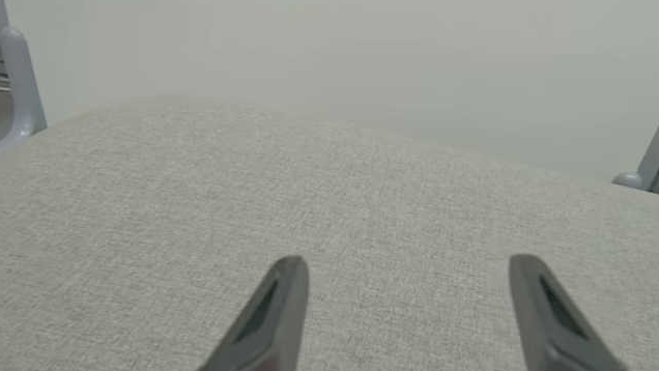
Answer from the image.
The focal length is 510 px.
the surface at column 159, row 134 range from camera: 381 mm
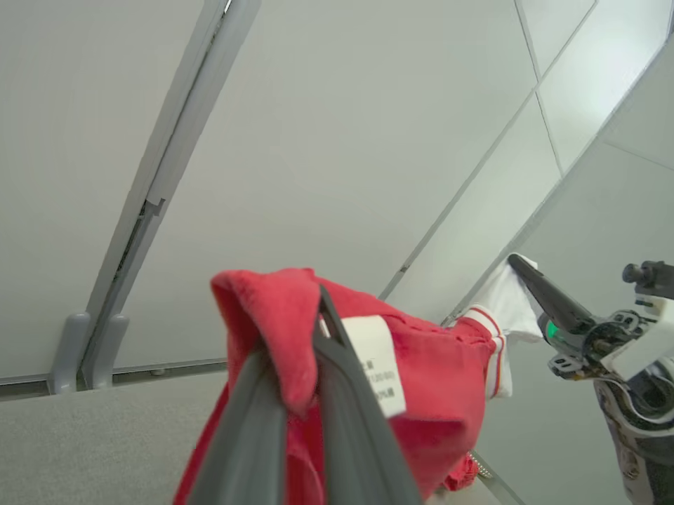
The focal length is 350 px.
the surface at column 93, row 173 range from camera: 446 mm
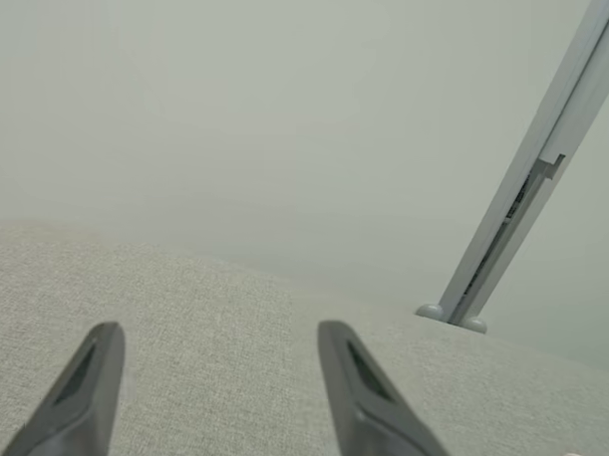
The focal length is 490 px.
the surface at column 239, row 91 range from camera: 678 mm
